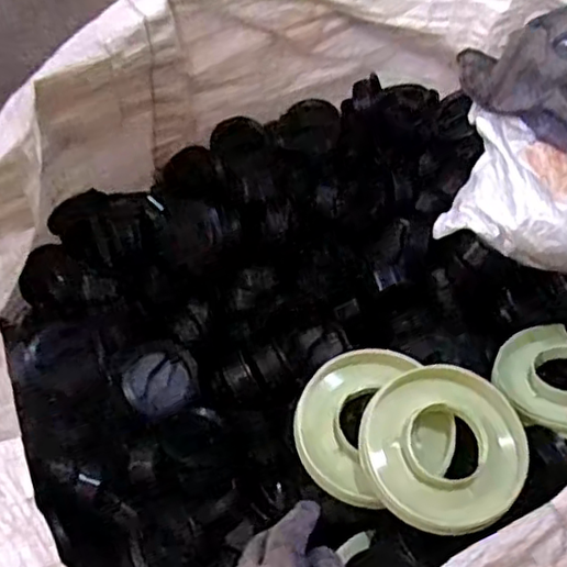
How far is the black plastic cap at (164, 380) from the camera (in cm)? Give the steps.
Opposite edges: (119, 380), (198, 381)
Actual size ~ 7.3 cm
Size in the image = sqrt((198 - 119)**2 + (381 - 380)**2) = 79 px
Focal length ~ 720 px
Distance = focal length * actual size / size in the image = 720 * 7.3 / 79 = 66.5 cm
